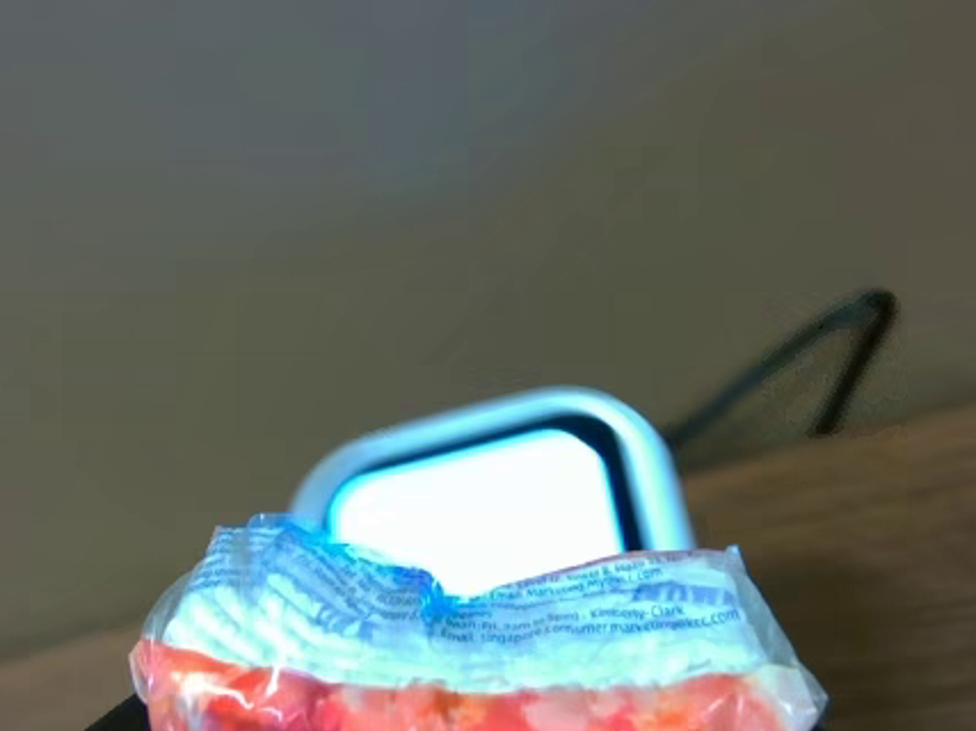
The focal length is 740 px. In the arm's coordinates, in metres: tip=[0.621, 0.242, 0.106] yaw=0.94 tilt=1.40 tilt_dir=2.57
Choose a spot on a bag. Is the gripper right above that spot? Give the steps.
Bag: at (588, 695)
Going straight down, the gripper lands at: (459, 681)
Error right in the picture: about 0.019 m
Error up in the picture: about -0.018 m
Picture right, in the arm's axes = (cos(yaw), sin(yaw)) = (cos(0.94), sin(0.94)) = (0.590, 0.808)
Picture up, in the arm's axes = (-sin(yaw), cos(yaw)) = (-0.808, 0.590)
Move = error right * picture right + error up * picture up = 0.019 * (0.590, 0.808) + (-0.018) * (-0.808, 0.590) = (0.026, 0.005) m
Target = tip + move = (0.621, 0.242) + (0.026, 0.005) = (0.647, 0.247) m
Distance to move = sqrt(0.026^2 + 0.005^2) = 0.026 m
Lined up (within 0.02 m)? 0.026 >= 0.02, so no
